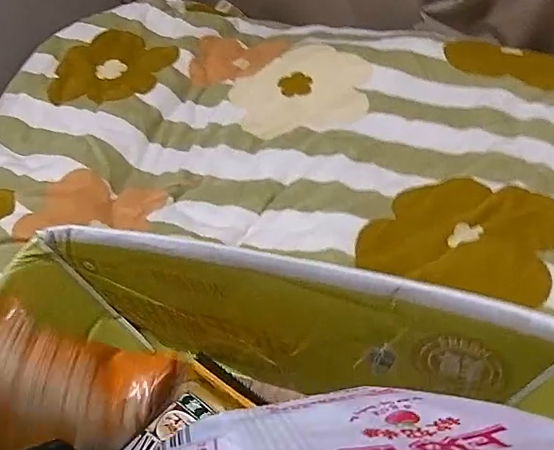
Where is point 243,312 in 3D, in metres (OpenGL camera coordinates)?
(-0.018, -0.045, -0.253)

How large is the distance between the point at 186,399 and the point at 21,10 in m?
1.260

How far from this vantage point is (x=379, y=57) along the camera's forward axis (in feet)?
3.108

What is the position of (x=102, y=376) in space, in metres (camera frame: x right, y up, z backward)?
(-0.091, -0.075, -0.235)

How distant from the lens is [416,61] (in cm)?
92.7

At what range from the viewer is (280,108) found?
35.37 inches

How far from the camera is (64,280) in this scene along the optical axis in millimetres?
293

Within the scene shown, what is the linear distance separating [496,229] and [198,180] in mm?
475

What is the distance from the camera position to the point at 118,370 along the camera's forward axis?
0.240 m

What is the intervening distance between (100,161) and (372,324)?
29.70 inches

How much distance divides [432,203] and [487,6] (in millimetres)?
694

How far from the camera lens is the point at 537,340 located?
0.169 meters

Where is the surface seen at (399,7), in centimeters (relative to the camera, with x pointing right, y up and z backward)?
(30.3, 58.7, -117.5)

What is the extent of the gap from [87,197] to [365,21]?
34.74 inches

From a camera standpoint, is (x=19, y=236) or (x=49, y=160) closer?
(x=19, y=236)

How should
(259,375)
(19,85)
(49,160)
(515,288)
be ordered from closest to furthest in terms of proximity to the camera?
(259,375), (515,288), (49,160), (19,85)

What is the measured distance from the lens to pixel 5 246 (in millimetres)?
684

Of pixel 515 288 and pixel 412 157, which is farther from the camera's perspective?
pixel 412 157

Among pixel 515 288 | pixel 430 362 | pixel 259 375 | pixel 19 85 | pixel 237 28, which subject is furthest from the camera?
pixel 237 28

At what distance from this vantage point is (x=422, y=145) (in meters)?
0.770

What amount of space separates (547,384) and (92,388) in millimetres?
216

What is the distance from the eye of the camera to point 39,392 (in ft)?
0.733

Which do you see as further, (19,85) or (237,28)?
(237,28)
